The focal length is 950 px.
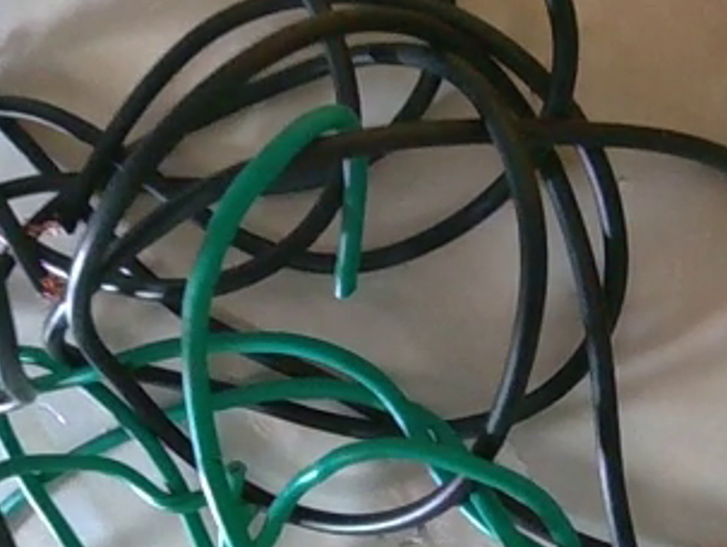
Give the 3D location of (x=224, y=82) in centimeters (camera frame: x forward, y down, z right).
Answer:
(12.7, -2.5, -1.9)

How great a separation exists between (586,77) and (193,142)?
61mm

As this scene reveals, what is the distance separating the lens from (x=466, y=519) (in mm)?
145

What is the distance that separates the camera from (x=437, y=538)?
14.6 centimetres

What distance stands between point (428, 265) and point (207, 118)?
3.9cm

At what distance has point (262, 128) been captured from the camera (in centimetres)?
14.6

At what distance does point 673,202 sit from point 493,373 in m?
0.035

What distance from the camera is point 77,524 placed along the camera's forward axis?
16.7 cm

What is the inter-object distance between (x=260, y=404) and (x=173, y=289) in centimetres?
2.3

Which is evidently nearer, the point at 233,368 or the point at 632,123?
the point at 632,123

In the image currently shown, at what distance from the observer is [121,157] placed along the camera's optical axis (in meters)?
0.144

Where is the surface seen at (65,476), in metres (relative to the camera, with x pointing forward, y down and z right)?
(0.166, 0.036, -0.053)

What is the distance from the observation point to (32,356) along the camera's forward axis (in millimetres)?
157

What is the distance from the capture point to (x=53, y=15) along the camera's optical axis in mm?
154

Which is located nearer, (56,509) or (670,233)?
(670,233)

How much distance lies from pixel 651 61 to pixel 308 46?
1.81 inches

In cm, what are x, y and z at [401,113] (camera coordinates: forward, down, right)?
(13.6, -2.3, 0.5)

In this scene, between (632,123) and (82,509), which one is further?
(82,509)

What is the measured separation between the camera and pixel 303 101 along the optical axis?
0.143 metres

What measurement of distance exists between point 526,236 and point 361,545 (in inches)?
2.39

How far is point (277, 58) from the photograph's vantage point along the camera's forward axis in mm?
126
